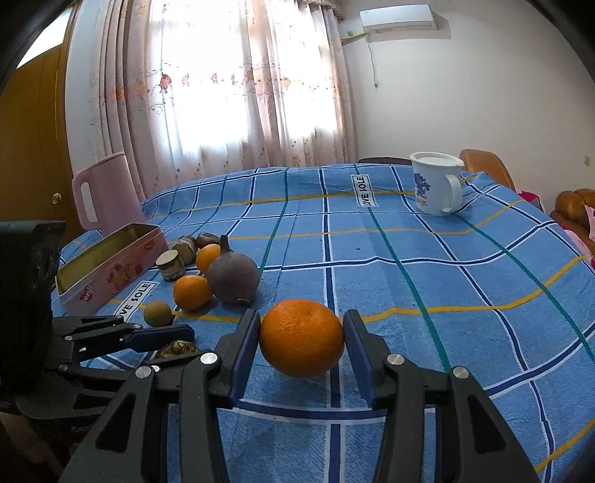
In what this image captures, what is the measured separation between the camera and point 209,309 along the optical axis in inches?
8.03

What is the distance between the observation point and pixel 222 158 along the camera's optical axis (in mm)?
1283

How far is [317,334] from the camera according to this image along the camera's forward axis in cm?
10.5

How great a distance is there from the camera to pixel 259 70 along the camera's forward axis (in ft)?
3.90

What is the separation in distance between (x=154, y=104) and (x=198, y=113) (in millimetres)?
291

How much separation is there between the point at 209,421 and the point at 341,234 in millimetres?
278

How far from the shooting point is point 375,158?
207.0 cm

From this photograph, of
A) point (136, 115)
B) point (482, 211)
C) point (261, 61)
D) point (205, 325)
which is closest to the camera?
point (205, 325)

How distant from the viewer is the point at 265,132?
1.40 m

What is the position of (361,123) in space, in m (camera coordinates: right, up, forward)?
(0.697, 1.510, 2.215)

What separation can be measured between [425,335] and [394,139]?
2540 millimetres

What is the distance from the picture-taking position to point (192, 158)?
113.2 cm

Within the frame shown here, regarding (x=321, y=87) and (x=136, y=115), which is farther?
(x=321, y=87)

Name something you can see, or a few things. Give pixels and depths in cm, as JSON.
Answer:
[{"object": "round orange", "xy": [301, 338], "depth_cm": 10.3}]

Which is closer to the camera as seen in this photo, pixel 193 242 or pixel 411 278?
pixel 411 278

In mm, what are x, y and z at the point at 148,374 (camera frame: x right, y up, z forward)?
(-55, -43, 61)

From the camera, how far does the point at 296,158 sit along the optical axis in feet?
5.76

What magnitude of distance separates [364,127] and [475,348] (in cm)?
266.2
